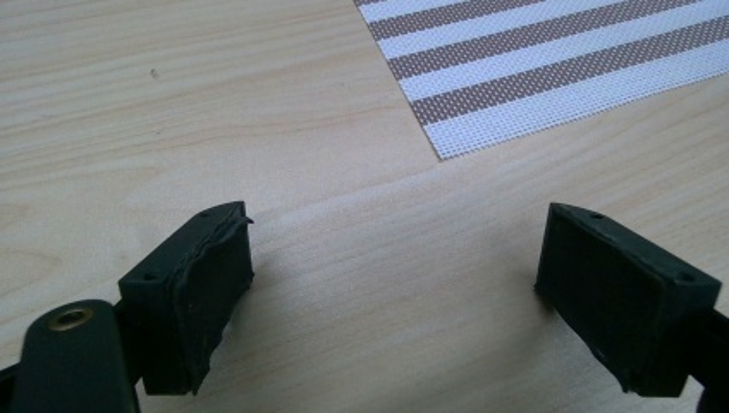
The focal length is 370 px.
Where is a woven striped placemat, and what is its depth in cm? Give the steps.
Position in the image: (509, 66)
Edges: (398, 79), (700, 79)
Apparent span = 700 - 398 = 302 px
Physical span ≈ 11.3 cm
Distance from the camera = focal length * physical span / apparent span = 370 * 11.3 / 302 = 13.8 cm
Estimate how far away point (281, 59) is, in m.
0.142
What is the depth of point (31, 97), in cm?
13.3
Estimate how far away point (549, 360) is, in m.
0.094
